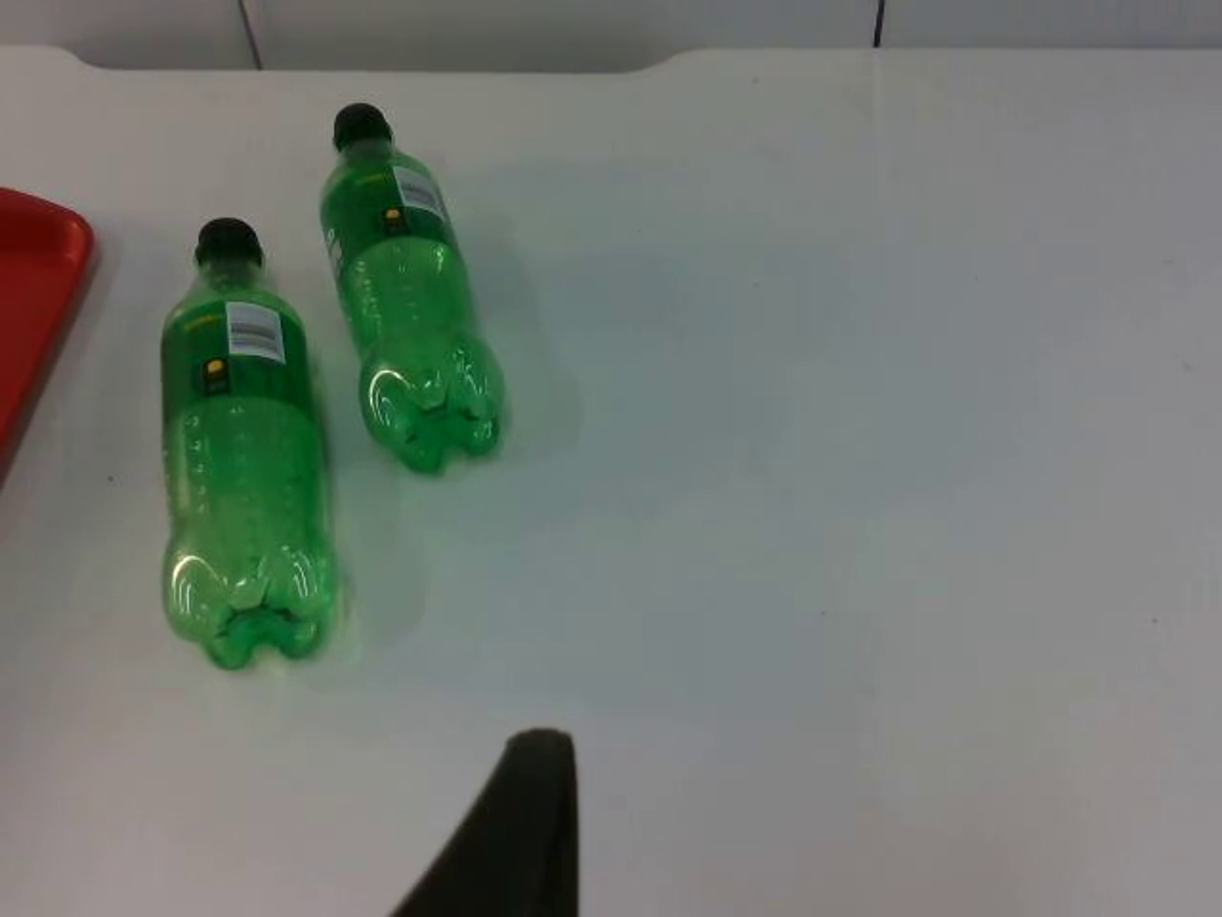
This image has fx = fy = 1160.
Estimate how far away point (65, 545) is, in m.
0.500
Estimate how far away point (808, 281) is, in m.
0.588
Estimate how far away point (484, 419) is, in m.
0.495
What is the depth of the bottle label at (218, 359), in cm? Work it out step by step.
Actual span: about 5.8 cm
Opposite edges: (162, 362), (305, 356)
Apparent span = sqrt((305 - 162)^2 + (362 - 356)^2) = 143 px
Depth = focal length * actual span / apparent span = 1160 * 5.8 / 143 = 47.0 cm
